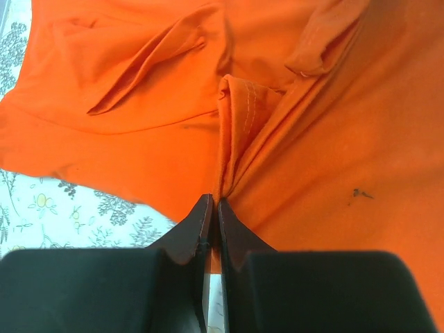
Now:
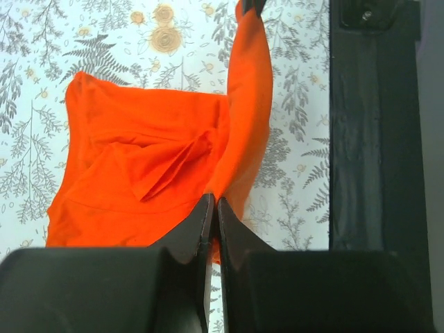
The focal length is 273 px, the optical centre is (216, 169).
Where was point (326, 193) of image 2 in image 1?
out of view
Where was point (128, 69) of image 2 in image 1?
out of view
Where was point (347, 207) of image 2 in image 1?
out of view
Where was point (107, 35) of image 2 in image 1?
out of view
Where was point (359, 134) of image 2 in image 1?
out of view
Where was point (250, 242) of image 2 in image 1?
on the gripper
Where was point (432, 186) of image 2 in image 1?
out of view
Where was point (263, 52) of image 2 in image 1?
out of view
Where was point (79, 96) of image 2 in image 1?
out of view
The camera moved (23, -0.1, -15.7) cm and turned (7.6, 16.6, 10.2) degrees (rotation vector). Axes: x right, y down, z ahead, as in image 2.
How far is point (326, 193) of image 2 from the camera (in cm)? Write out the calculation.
Same point in image 1: out of view, so can't triangulate
Depth by eye ≈ 35.3 cm
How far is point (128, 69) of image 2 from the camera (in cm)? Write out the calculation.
Same point in image 1: out of view, so can't triangulate
Depth by eye ≈ 38.5 cm
